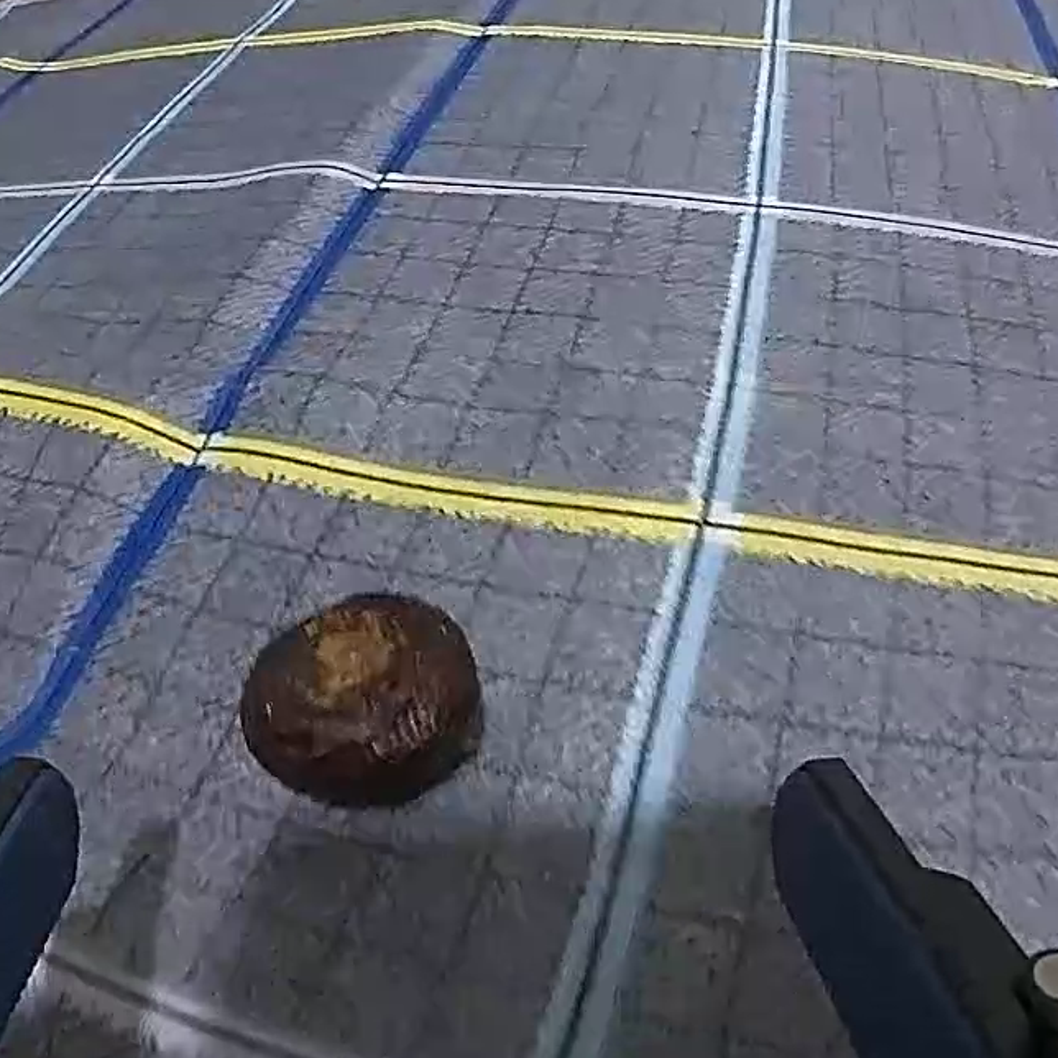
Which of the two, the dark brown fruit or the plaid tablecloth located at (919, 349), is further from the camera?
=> plaid tablecloth
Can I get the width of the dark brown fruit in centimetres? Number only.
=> 3.7
